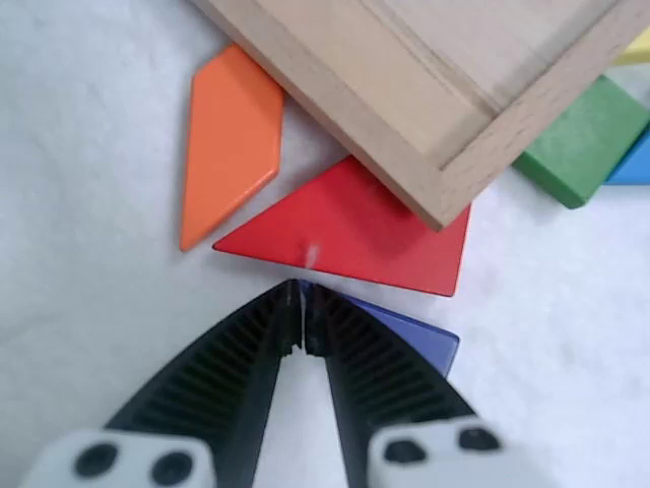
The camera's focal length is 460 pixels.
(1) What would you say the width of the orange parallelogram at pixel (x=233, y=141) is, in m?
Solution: 0.027 m
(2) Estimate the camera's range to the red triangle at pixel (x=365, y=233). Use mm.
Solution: 137 mm
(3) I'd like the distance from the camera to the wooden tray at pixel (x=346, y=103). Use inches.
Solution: 5.1 in
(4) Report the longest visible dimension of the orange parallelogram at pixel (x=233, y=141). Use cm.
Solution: 5.1 cm
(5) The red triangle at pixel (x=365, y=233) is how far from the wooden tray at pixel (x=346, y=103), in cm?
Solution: 3.8 cm
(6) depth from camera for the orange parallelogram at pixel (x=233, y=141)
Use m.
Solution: 0.137 m
